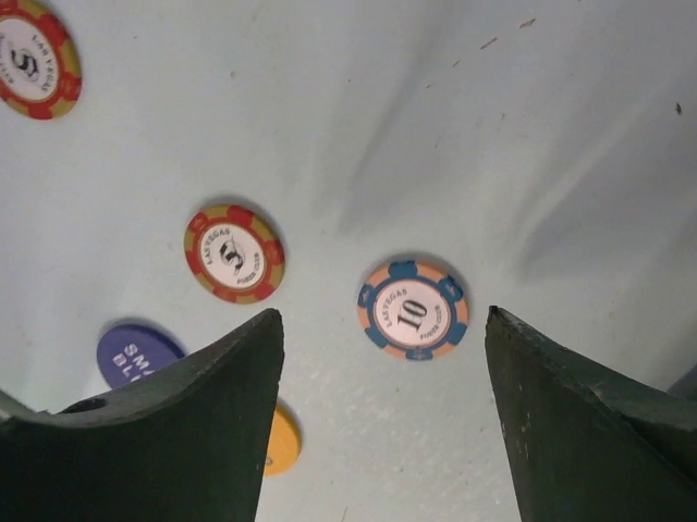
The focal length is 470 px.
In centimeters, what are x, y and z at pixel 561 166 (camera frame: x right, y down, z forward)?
(6.4, -2.8, 13.5)

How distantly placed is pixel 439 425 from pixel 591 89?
13.5 centimetres

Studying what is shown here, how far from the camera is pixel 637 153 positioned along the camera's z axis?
128mm

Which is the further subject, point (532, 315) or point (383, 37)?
point (532, 315)

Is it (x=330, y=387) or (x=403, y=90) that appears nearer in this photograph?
(x=403, y=90)

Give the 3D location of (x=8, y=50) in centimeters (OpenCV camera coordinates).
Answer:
(-11.8, -7.3, 17.1)

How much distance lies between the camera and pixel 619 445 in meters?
0.06

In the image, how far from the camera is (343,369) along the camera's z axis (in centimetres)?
19.0

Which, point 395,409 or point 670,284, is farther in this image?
point 395,409

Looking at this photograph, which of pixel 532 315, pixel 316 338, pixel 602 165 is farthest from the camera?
pixel 316 338

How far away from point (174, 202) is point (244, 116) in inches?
1.78

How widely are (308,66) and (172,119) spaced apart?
0.175ft

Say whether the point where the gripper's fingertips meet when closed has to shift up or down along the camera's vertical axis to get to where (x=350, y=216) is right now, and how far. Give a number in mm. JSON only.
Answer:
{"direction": "up", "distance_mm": 33}

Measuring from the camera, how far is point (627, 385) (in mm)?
81

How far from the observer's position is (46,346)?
0.769 ft

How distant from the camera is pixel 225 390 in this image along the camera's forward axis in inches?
3.79

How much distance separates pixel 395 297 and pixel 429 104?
6.7 centimetres

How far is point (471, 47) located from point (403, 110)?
2.6 cm

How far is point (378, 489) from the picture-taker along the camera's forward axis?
0.698 ft

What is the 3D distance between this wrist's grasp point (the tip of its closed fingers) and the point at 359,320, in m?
0.03

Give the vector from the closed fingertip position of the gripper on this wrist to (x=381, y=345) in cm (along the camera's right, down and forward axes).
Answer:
(0.2, 1.4, 2.9)

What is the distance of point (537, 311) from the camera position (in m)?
0.16

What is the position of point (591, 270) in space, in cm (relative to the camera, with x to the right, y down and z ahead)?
(7.8, 0.3, 14.5)

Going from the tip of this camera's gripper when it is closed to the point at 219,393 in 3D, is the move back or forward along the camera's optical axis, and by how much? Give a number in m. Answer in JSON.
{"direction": "back", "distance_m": 0.056}

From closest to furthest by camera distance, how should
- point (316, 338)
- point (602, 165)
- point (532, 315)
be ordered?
point (602, 165) → point (532, 315) → point (316, 338)

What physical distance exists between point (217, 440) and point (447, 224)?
0.10 metres

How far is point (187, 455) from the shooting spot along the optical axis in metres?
0.08
